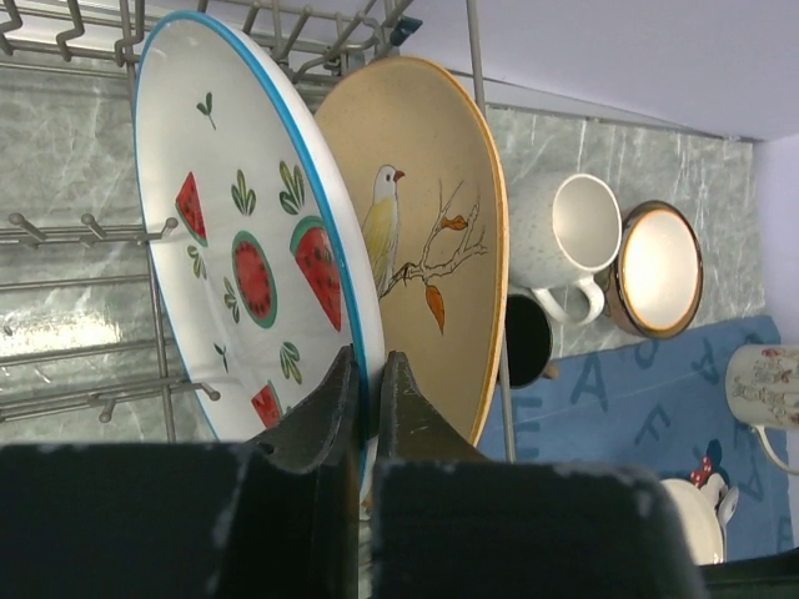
### If you push the dark mug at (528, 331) toward the centre of the photo, on which side of it are you, right or left?
right

### Is the gripper's left side, from the camera's view, the side facing the dark mug?
no

